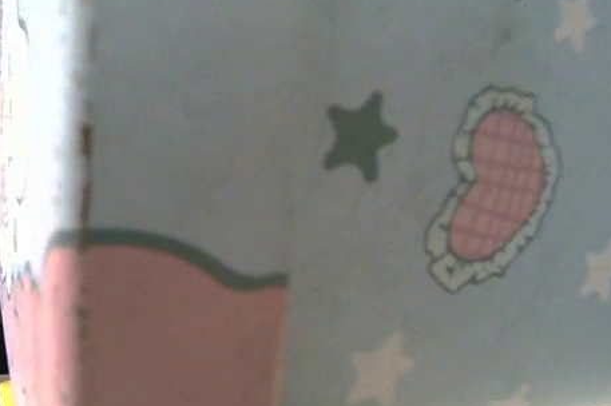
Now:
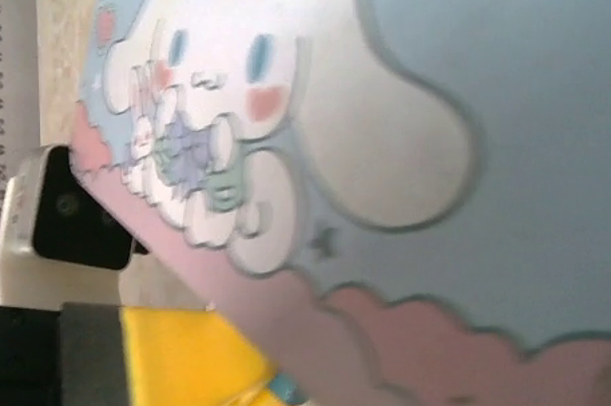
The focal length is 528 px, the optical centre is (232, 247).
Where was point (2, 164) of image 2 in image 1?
hidden
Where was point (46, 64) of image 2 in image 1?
hidden
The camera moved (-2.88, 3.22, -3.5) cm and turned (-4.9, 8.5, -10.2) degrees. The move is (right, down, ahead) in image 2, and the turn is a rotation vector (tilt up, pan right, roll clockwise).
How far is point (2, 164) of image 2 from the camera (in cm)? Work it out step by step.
In image 1: hidden, so can't triangulate
Depth by eye: about 68.6 cm
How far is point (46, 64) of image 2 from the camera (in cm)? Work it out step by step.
In image 1: hidden, so can't triangulate
Depth by eye: about 60.6 cm
